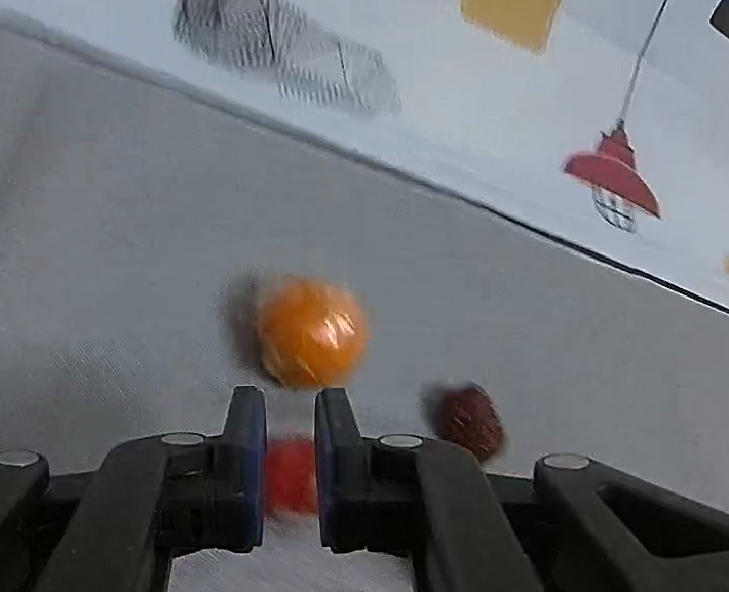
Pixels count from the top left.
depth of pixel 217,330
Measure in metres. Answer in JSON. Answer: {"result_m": 0.28}
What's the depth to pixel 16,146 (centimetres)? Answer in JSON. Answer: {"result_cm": 27}
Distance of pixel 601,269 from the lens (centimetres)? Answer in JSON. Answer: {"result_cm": 42}
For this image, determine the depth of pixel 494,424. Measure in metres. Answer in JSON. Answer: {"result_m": 0.31}
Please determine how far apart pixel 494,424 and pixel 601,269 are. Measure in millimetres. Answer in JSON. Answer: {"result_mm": 153}
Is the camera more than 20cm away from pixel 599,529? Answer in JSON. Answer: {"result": false}
